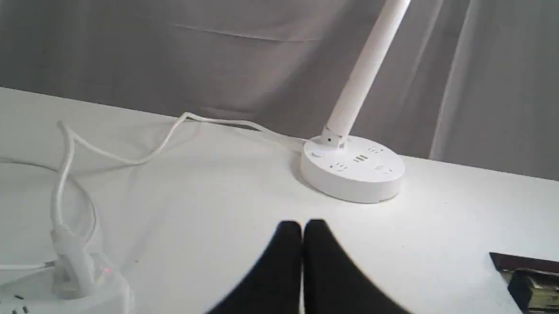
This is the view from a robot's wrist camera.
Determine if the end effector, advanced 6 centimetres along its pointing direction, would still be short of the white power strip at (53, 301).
Yes.
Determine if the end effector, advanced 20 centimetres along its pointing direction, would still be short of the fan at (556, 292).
Yes.
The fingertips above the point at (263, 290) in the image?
Yes.
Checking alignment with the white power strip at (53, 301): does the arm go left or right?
left
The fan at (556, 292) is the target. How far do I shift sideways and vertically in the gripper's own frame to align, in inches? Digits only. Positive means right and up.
10.0, -8.2
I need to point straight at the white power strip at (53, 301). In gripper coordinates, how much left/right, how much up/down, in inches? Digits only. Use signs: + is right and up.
-6.8, -5.4
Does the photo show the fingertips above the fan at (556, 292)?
Yes.
